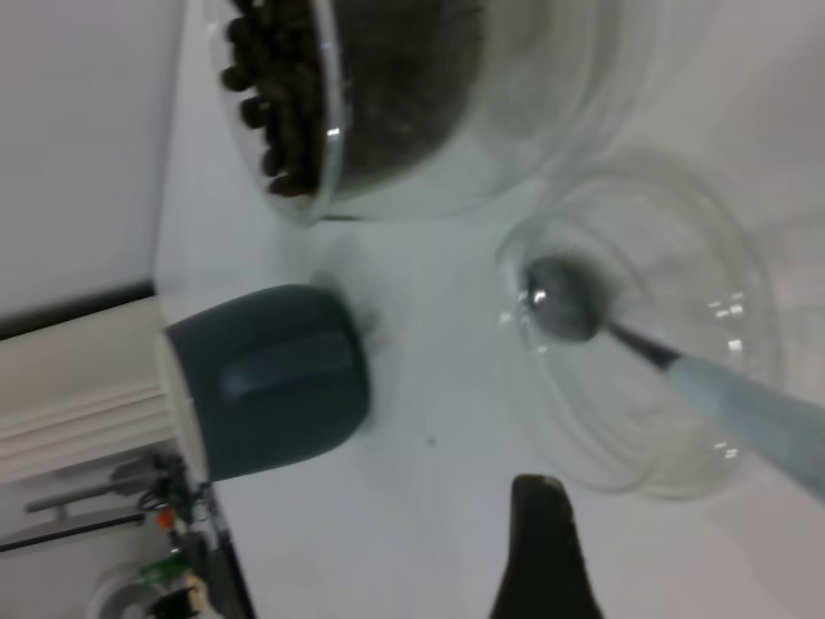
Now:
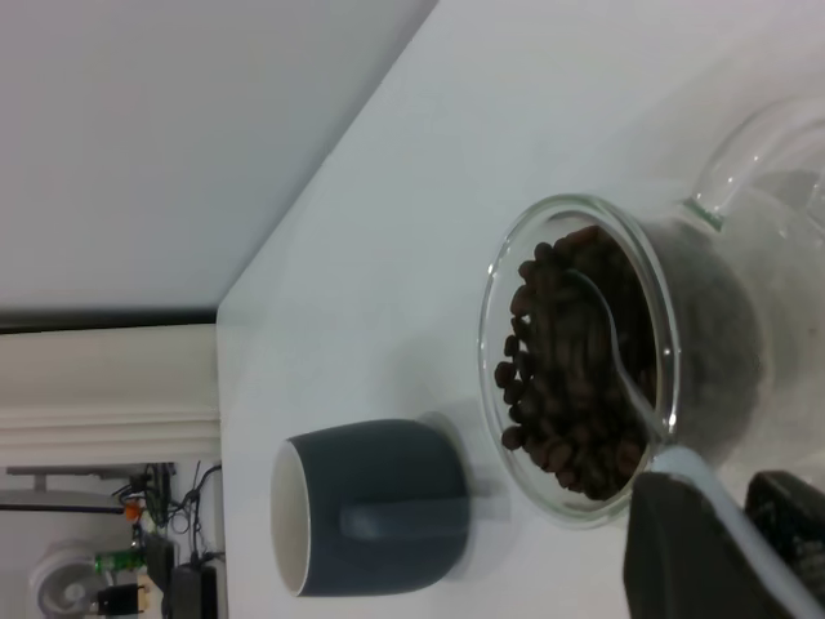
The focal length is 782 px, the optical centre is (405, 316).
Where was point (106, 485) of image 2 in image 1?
[128, 499]
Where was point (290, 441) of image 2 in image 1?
[166, 332]
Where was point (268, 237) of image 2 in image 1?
[164, 183]
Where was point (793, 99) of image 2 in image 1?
out of view
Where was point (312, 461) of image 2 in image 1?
[183, 341]
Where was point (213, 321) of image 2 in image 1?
[153, 293]
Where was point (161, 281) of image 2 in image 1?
[81, 262]
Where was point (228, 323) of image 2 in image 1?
[163, 288]
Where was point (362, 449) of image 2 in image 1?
[232, 318]
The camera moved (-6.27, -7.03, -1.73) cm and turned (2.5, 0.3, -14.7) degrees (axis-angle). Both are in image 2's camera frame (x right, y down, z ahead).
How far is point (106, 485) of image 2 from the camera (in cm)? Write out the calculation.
Match in image 1: (128, 499)
Lens distortion: small
Without the rotation = (128, 499) rotated by (-2.5, -0.3, 14.7) degrees = (79, 457)
Disparity in y = 457 - 485 = -28 px
Pixels from centre = 457 - 316 = 141 px
Depth = (focal length · move down - pixels from centre · move ahead) / disparity = (782 · (-7.03) - 141 · (-1.73)) / (-28) = (-5497.46 - (-243.93)) / (-28) = -5253.53 / (-28) = 187.6 cm
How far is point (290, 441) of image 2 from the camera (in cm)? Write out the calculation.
Match in image 1: (166, 332)
Lens distortion: small
Without the rotation = (166, 332) rotated by (-2.5, -0.3, 14.7) degrees = (161, 304)
Disparity in y = 304 - 441 = -137 px
Pixels from centre = 304 - 316 = -12 px
Depth = (focal length · move down - pixels from centre · move ahead) / disparity = (782 · (-7.03) - (-12) · (-1.73)) / (-137) = (-5497.46 - 20.76) / (-137) = -5518.22 / (-137) = 40.3 cm
